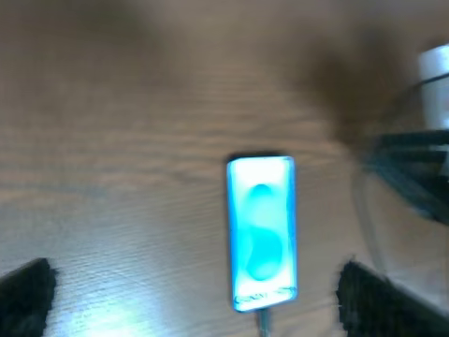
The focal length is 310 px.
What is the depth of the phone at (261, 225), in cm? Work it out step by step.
Real size ≈ 16.0 cm
Edges: (260, 154), (264, 307)
Size in pixels = sqrt((264 - 260)^2 + (307 - 154)^2) = 153 px
Distance = focal length * real size / size in pixels = 310 * 16.0 / 153 = 32.4 cm
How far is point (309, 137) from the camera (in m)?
0.35
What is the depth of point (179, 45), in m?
0.29
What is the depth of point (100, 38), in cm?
26.3
